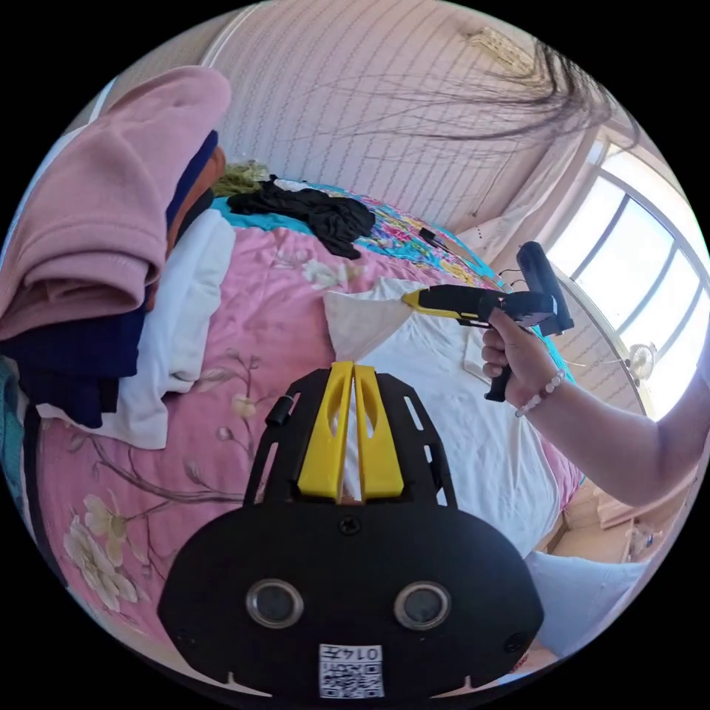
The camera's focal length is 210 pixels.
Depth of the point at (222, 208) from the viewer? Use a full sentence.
The distance from the camera to the point at (222, 208) comes out to 48.4 cm.

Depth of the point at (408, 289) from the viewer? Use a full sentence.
The distance from the camera to the point at (408, 289) comes out to 44.3 cm.

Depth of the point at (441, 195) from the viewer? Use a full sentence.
The distance from the camera to the point at (441, 195) comes out to 128.2 cm.

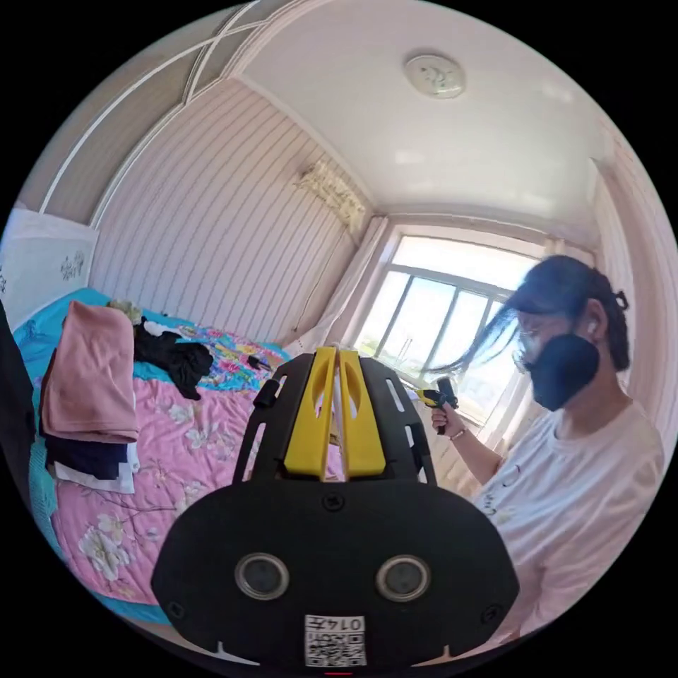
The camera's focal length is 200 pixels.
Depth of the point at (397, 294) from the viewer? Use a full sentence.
The distance from the camera to the point at (397, 294) comes out to 233.9 cm.

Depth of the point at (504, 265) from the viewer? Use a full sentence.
The distance from the camera to the point at (504, 265) comes out to 158.9 cm.

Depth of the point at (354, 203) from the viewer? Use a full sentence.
The distance from the camera to the point at (354, 203) comes out to 184.8 cm.

